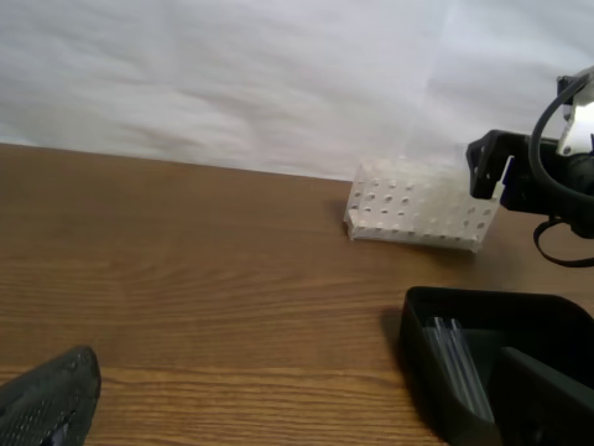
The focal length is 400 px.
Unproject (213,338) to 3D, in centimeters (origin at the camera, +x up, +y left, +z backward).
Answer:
(-9.6, 7.0, -33.2)

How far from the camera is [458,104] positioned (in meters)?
0.629

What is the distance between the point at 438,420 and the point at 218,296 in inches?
8.30

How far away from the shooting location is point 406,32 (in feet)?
1.858

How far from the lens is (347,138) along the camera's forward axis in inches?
24.96

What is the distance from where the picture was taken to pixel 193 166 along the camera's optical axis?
621 millimetres

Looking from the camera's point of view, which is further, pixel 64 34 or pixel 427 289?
pixel 64 34

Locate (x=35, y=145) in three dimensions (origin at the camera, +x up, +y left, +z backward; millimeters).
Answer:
(115, 387, -584)

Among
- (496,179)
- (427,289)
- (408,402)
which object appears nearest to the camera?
(408,402)

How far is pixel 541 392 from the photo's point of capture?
74mm

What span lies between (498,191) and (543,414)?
1.458ft

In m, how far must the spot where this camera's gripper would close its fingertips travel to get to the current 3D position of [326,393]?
0.230

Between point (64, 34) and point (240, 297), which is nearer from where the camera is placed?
point (240, 297)

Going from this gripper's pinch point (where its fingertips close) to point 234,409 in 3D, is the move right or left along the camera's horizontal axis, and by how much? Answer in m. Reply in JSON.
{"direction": "left", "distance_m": 0.043}

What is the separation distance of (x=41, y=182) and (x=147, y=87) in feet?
0.625

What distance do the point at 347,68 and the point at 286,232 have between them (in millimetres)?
263

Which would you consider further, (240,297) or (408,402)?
(240,297)

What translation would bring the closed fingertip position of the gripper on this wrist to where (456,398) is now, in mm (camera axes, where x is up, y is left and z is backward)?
(-84, -111, -179)

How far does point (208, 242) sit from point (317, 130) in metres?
0.270

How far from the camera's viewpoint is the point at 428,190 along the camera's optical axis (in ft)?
1.590

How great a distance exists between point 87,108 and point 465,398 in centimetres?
58.4

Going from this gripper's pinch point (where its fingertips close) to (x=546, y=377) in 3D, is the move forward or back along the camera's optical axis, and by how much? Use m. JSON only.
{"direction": "back", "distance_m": 0.020}

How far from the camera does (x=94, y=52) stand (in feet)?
1.741

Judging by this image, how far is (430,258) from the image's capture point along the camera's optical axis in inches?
19.90

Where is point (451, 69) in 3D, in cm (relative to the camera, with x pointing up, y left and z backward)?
(22.8, -23.0, -60.1)

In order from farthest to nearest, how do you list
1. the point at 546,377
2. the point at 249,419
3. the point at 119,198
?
the point at 119,198
the point at 249,419
the point at 546,377

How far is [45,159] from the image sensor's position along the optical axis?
55.4 centimetres
